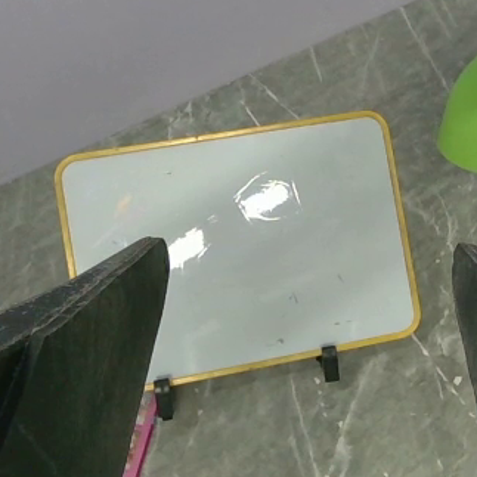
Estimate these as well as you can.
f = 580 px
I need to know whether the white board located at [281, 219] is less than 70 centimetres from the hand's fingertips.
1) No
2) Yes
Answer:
2)
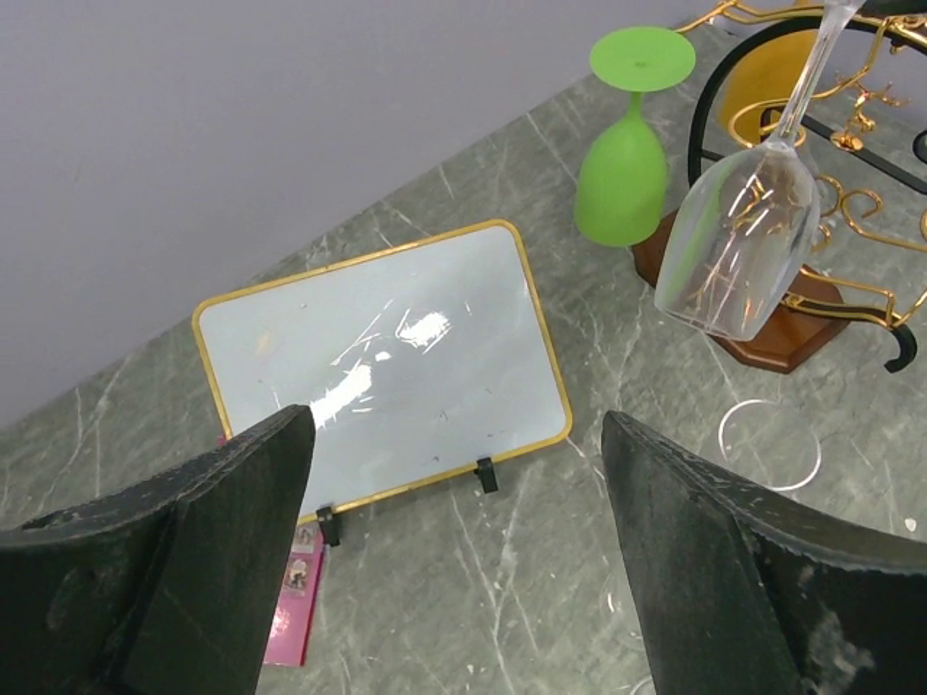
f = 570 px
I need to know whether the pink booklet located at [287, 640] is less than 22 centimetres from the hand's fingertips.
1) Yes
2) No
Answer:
2)
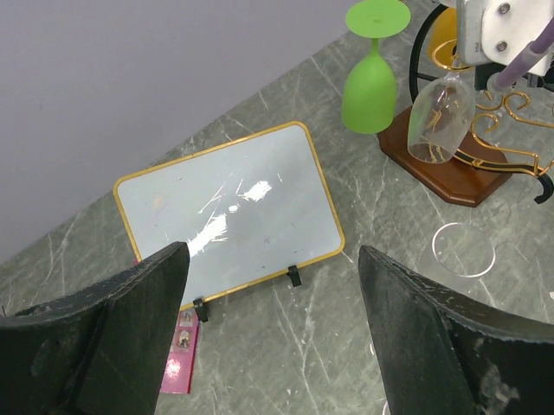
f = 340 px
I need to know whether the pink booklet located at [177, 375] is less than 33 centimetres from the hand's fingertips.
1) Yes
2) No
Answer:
2)
